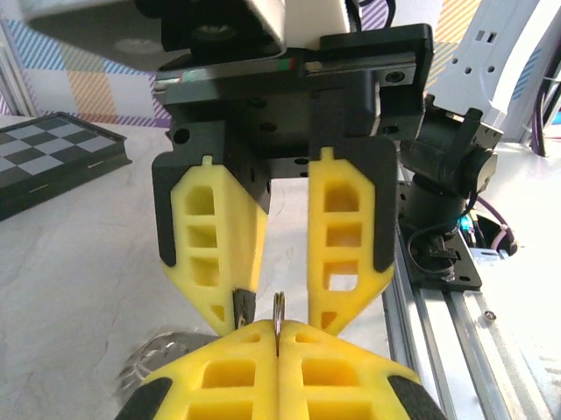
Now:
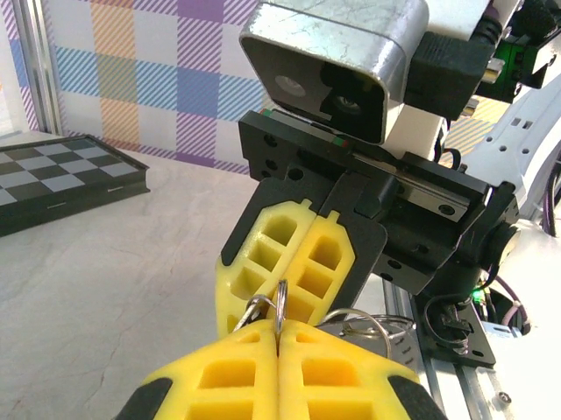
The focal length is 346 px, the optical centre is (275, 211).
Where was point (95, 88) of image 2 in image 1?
[60, 62]
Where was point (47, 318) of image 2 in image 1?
[47, 296]
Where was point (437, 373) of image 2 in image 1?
[427, 302]
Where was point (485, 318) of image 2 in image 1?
[473, 244]
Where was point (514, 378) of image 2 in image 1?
[499, 297]
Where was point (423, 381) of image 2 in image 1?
[413, 311]
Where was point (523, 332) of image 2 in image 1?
[510, 253]
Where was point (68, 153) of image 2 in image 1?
[42, 134]
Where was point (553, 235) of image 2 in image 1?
[543, 155]
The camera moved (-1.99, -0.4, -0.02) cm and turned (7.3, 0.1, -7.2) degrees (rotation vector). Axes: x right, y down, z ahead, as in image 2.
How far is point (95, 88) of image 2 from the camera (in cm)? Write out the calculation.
In image 1: (60, 62)
Lens distortion: small
With the camera's turn undone = (60, 62) rotated by (-7.3, -0.1, 7.2) degrees = (86, 88)
Shift in x = 86 - 95 = -9 px, too small to triangulate
Depth ~ 72.2 cm
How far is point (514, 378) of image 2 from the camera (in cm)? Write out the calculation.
In image 1: (499, 297)
Lens distortion: small
With the camera's turn undone = (499, 297) rotated by (-7.3, -0.1, 7.2) degrees = (493, 375)
Shift in x = 493 - 514 = -21 px
Pixels from centre = 493 - 275 = 218 px
Depth = (focal length * move right - pixels from centre * move ahead) / shift = (346 * (-1.99) - 218 * (-0.02)) / (-21) = (-688.54 - (-4.36)) / (-21) = -684.18 / (-21) = 32.6 cm
